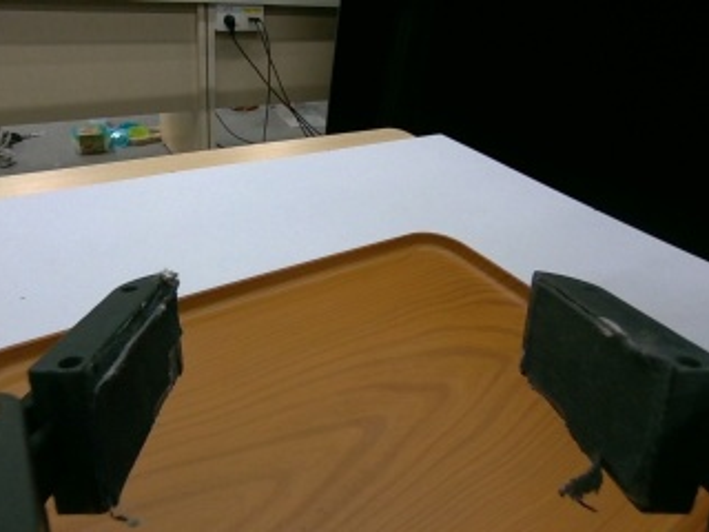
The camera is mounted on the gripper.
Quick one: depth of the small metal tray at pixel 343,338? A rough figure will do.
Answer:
not in frame
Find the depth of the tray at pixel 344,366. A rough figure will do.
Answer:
about 30 centimetres
